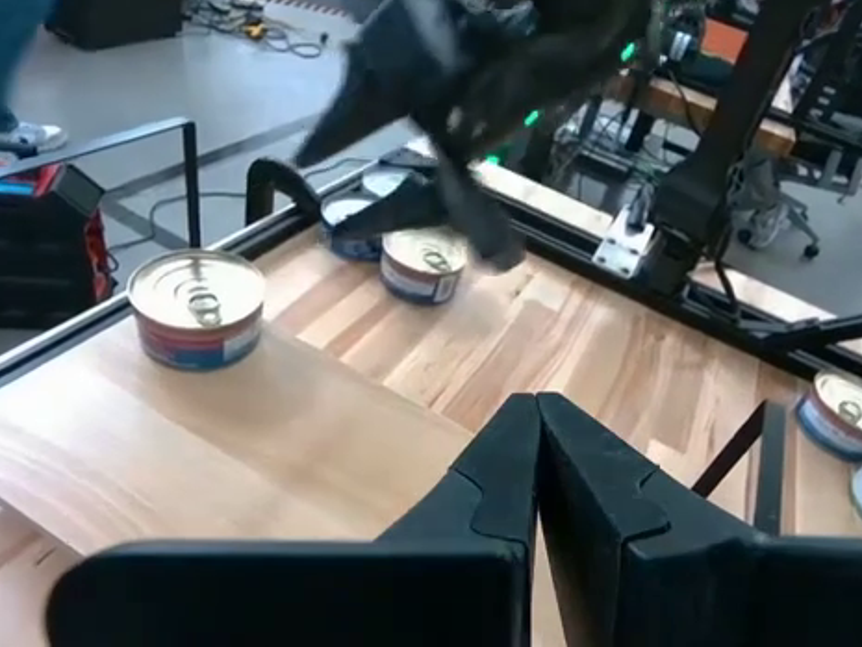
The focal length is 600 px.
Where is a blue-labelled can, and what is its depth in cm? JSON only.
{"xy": [427, 254], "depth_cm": 59.7}
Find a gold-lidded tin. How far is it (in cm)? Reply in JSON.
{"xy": [195, 288], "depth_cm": 41.6}
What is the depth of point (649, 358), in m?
0.625
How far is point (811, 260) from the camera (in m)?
2.934
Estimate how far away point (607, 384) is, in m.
0.576
